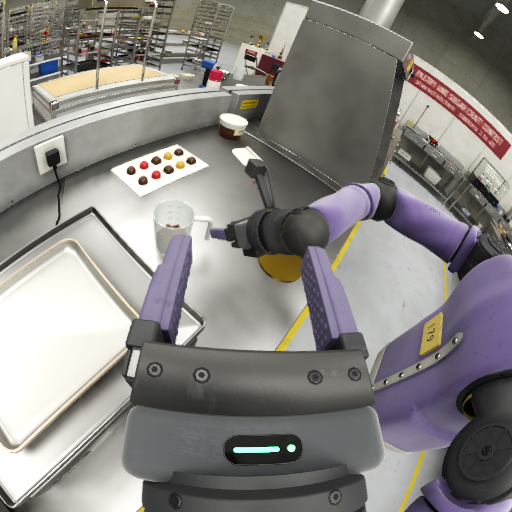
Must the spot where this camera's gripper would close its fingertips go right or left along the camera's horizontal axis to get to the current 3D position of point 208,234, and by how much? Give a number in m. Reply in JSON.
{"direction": "left", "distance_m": 0.094}

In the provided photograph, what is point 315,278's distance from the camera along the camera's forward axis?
0.112 meters

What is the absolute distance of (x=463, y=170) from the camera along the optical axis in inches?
165.63

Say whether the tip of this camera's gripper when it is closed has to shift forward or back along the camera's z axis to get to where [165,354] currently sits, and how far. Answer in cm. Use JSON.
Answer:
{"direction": "back", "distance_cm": 6.8}

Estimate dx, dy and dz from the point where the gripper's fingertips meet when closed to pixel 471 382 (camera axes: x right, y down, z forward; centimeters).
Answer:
(21.5, 12.6, 2.6)

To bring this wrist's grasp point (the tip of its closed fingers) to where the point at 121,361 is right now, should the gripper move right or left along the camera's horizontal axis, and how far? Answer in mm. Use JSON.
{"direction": "left", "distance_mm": 158}

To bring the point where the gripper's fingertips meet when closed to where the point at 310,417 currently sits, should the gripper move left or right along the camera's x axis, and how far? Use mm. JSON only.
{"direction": "right", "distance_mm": 18}

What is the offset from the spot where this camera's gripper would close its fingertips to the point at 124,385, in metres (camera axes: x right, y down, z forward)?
(-0.149, 0.153, 0.105)

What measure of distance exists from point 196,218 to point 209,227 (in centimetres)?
3.7

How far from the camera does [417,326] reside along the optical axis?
13.58 inches

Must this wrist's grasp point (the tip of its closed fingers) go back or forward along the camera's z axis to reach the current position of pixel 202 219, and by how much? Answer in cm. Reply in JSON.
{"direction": "forward", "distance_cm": 33.6}

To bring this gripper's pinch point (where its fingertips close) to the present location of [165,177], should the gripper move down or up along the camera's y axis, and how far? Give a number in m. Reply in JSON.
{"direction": "up", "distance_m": 0.215}

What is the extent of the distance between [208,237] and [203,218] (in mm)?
56

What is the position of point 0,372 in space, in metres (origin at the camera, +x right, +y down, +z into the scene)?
(-0.318, 0.145, 0.167)

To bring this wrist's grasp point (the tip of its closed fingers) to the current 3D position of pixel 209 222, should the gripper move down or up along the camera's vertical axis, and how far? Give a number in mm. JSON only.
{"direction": "up", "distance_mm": 63}

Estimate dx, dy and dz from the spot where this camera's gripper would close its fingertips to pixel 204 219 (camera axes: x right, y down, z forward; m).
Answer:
(-0.095, -0.068, 0.337)

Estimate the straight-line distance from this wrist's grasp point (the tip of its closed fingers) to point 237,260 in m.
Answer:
0.422

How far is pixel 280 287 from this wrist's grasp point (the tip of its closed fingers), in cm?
42.2

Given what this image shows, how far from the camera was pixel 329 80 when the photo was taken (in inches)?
28.03
